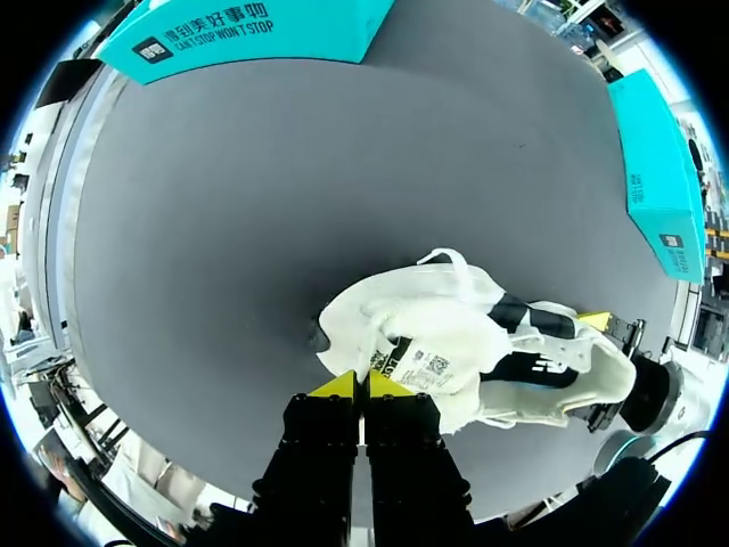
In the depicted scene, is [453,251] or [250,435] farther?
[250,435]

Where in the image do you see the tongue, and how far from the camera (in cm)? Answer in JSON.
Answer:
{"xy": [428, 362], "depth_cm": 12.4}

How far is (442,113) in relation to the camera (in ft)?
0.58

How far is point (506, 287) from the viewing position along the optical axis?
7.85 inches

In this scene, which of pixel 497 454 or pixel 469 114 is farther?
pixel 497 454

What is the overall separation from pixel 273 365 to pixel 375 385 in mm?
149

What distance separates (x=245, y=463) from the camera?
0.24 metres

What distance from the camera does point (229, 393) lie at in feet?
0.71

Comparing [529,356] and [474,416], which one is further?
[529,356]

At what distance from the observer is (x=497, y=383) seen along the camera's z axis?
0.544 feet

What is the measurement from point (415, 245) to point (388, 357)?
10.3 cm

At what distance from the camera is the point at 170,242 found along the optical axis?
7.61 inches

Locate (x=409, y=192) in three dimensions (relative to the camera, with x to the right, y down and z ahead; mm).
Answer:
(39, -72, 189)

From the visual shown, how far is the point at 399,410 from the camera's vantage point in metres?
0.08

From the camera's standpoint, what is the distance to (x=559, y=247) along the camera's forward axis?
0.19m

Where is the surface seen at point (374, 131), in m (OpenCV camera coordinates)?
(0.010, -0.128, 0.181)

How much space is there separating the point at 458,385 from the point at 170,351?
11.90 inches

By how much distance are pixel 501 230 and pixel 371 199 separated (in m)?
0.12
